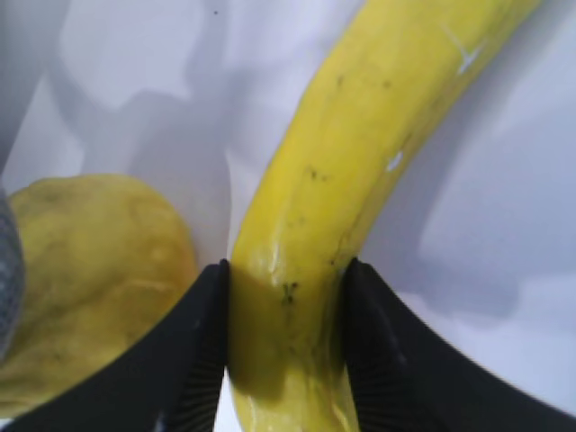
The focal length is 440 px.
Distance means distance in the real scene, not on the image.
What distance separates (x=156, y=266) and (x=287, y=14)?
0.309 feet

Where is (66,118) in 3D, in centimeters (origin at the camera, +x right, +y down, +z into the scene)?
(-9.2, -3.3, 18.4)

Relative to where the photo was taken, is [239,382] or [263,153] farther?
[263,153]

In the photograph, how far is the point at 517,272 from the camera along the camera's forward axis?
0.401 ft

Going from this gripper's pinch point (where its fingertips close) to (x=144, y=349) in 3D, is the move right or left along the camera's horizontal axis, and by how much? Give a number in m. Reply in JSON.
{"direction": "left", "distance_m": 0.024}

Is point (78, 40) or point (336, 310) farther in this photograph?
point (78, 40)

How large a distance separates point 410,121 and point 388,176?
0.014m

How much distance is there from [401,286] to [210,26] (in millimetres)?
113

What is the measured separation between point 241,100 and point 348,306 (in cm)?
8.4

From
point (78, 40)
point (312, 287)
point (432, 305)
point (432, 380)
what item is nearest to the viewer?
point (432, 380)

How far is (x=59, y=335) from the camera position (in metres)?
0.106

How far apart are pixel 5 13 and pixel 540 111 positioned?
0.220m

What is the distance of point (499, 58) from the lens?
127mm

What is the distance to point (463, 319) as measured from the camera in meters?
0.127

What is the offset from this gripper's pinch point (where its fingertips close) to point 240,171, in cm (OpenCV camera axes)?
(-1.6, -3.5, 3.3)

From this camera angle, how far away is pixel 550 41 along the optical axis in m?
0.122

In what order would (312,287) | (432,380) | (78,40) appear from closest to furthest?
(432,380)
(312,287)
(78,40)

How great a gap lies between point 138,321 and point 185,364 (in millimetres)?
42

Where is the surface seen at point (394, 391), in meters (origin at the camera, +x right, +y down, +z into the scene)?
(0.017, 0.032, 0.074)

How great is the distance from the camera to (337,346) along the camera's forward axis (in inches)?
4.32

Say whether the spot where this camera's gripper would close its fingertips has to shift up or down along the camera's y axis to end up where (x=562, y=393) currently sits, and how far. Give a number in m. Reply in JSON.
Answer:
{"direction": "down", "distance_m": 0.026}

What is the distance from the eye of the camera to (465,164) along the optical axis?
0.128 m

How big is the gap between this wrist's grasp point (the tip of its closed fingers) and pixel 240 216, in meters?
0.041

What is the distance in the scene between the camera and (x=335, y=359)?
0.109 meters

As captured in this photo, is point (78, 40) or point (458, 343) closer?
point (458, 343)

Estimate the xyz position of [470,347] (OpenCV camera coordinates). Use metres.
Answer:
(0.051, 0.042, 0.126)

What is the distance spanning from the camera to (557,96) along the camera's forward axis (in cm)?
12.1
